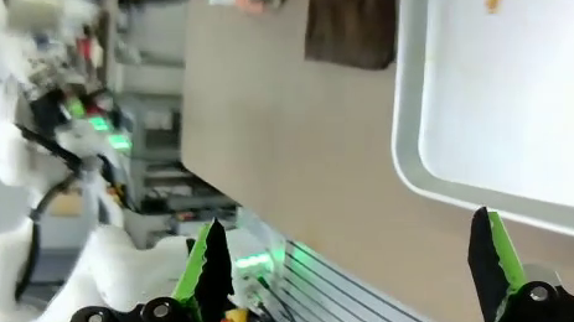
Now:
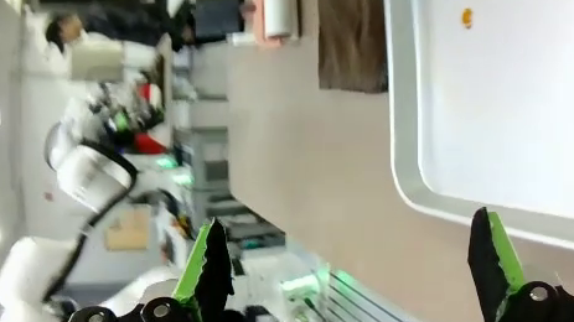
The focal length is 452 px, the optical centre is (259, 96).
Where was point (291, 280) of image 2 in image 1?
[245, 258]
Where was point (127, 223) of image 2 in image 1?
hidden
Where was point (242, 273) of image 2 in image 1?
hidden
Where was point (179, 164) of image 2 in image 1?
[116, 128]
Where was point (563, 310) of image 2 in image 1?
on the gripper
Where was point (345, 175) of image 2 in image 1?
[325, 151]
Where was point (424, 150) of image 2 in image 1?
[426, 132]
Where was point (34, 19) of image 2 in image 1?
out of view
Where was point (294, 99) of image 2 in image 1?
[268, 68]
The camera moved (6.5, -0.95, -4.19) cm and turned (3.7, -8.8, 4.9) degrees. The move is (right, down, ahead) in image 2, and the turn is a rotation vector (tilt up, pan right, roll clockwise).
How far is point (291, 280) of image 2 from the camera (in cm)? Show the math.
In image 1: (245, 258)
Lens distortion: too large to triangulate
Estimated depth ≈ 94.4 cm
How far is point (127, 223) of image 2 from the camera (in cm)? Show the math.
In image 1: hidden, so can't triangulate
Estimated depth ≈ 307.1 cm
